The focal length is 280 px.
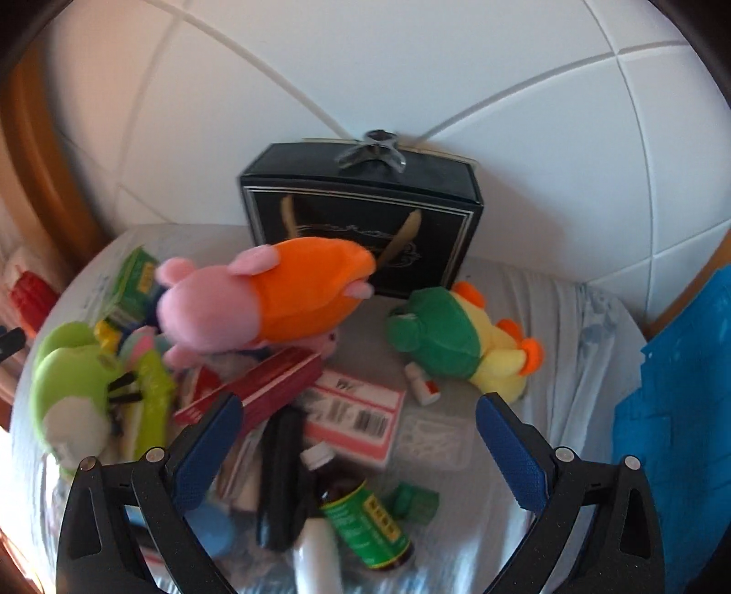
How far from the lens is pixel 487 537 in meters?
0.221

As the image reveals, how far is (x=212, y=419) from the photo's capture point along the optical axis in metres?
0.083

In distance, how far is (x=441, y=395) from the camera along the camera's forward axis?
319 millimetres

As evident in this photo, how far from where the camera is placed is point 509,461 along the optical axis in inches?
3.05

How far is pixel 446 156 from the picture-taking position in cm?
31.3

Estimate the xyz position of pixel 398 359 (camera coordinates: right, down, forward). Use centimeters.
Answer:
(4.3, 6.3, 34.6)

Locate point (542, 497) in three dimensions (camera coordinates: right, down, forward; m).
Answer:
(0.049, 0.052, 0.053)

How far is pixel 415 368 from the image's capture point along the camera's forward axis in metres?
0.324

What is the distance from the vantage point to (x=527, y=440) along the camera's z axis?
0.240ft

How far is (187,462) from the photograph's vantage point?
0.202 feet

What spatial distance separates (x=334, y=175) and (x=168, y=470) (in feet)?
0.870

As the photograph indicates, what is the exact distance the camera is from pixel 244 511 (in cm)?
19.9

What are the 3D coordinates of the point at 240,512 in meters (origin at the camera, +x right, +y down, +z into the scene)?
(-0.118, 0.194, 0.198)
